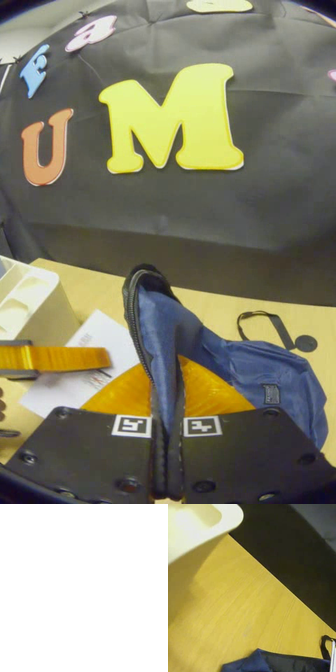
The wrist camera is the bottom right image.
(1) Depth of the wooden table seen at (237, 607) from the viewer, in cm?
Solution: 34.0 cm
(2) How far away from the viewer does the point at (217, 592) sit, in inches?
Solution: 13.7 in
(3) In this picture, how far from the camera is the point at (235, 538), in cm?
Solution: 48.7 cm
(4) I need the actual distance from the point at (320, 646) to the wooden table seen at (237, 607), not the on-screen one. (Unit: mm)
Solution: 247 mm
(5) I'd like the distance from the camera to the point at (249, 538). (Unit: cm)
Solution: 46.7 cm
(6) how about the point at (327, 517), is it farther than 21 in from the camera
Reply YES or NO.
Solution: NO
